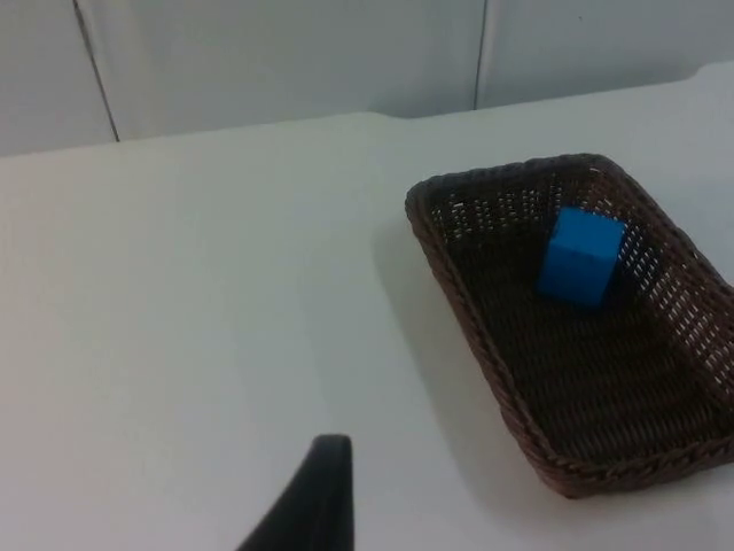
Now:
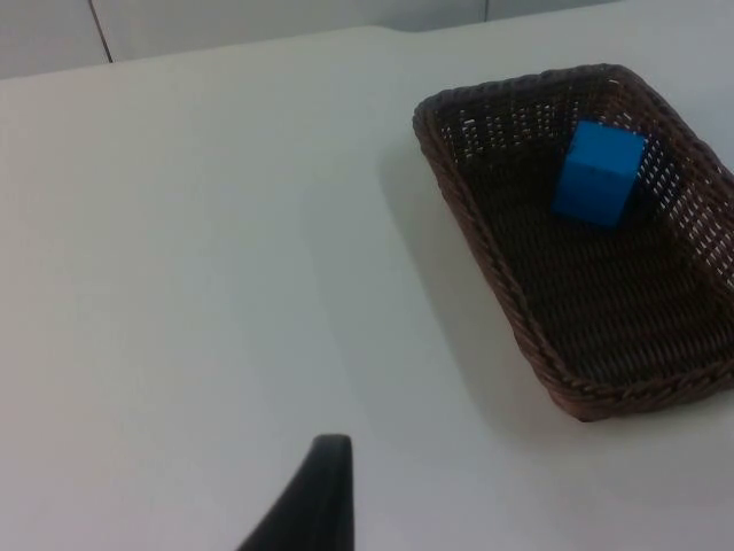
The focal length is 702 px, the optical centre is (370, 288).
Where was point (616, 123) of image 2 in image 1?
[597, 208]
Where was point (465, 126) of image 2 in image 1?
[454, 209]
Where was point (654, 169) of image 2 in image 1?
[634, 252]
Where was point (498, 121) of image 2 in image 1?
[486, 204]
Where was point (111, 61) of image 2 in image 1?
[117, 140]
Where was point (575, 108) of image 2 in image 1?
[558, 194]
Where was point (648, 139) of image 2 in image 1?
[628, 224]
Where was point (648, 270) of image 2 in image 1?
[630, 350]
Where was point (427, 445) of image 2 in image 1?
[416, 522]
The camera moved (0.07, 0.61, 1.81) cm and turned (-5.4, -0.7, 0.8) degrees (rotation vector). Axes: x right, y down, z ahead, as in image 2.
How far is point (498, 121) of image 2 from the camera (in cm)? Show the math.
Match in image 1: (486, 204)
Lens distortion: small
With the camera's turn undone = (486, 204) rotated by (5.4, 0.7, -0.8) degrees = (495, 134)
Parallax in y = 134 − 121 = 13 px
Pixels from centre = 134 − 288 = -154 px
Depth = (focal length × move down − pixels from centre × move ahead) ÷ parallax = (702 × 0.61 − (-154) × 1.81) ÷ 13 = (428.22 − (-278.74)) ÷ 13 = 706.96 ÷ 13 = 54.4 cm
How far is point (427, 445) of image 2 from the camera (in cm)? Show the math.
Match in image 1: (416, 522)
Lens distortion: small
With the camera's turn undone = (416, 522) rotated by (5.4, 0.7, -0.8) degrees = (426, 450)
Parallax in y = 450 − 445 = 5 px, too small to triangulate
Estimated depth ≈ 42.5 cm
